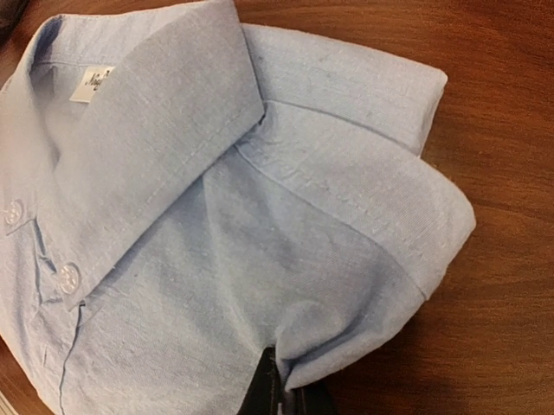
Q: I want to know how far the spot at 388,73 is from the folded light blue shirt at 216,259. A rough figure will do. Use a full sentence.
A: Measured point to point, the spot at 388,73 and the folded light blue shirt at 216,259 are 9 cm apart.
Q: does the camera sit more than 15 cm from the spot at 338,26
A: no
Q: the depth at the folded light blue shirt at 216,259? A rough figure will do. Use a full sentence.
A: Measured from the camera, the folded light blue shirt at 216,259 is 10 cm away.
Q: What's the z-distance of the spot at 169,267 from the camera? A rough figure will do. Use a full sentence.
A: The depth at the spot at 169,267 is 10 cm.
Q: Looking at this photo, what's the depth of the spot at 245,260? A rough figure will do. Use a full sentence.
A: The spot at 245,260 lies at roughly 10 cm from the camera.
